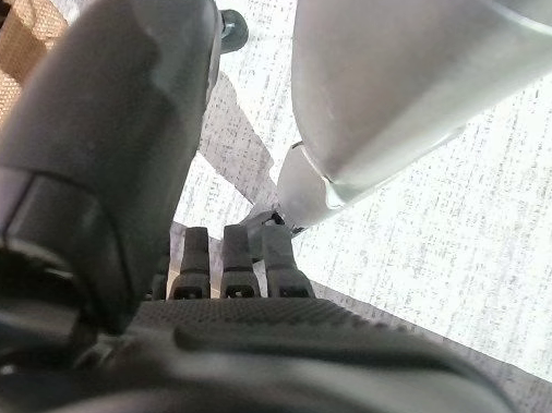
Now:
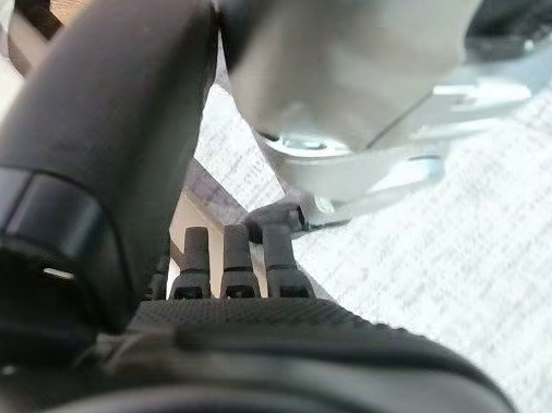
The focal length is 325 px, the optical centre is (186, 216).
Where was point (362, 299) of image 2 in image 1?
[373, 282]
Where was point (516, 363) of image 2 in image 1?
[541, 282]
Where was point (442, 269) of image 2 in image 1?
[434, 222]
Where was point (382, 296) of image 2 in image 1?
[390, 272]
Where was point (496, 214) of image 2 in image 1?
[458, 148]
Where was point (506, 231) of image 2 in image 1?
[475, 161]
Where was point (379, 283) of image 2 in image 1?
[382, 260]
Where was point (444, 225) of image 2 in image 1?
[416, 178]
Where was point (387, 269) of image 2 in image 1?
[383, 243]
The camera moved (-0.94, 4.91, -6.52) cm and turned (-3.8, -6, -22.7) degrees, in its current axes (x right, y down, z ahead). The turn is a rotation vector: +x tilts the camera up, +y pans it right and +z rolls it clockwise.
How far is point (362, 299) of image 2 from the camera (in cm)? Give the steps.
Same point in image 1: (373, 282)
Lens distortion: small
Without the rotation = (373, 282) rotated by (3.8, 6, 22.7) degrees = (378, 340)
Parallax in y = 340 − 299 = 41 px
Pixels from centre = 340 − 216 = 124 px
Depth = (focal length × move down − pixels from centre × move ahead) / parallax = (325 × 4.91 − 124 × (-6.52)) / 41 = (1595.75 − (-808.48)) / 41 = 2404.23 / 41 = 58.6 cm
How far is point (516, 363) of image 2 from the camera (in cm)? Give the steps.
Same point in image 1: (541, 282)
Lens distortion: small
Without the rotation = (541, 282) rotated by (3.8, 6, 22.7) degrees = (556, 418)
Parallax in y = 418 − 363 = 55 px
Pixels from centre = 418 − 216 = 202 px
Depth = (focal length × move down − pixels from centre × move ahead) / parallax = (325 × 4.91 − 202 × (-6.52)) / 55 = (1595.75 − (-1317.04)) / 55 = 2912.79 / 55 = 53.0 cm
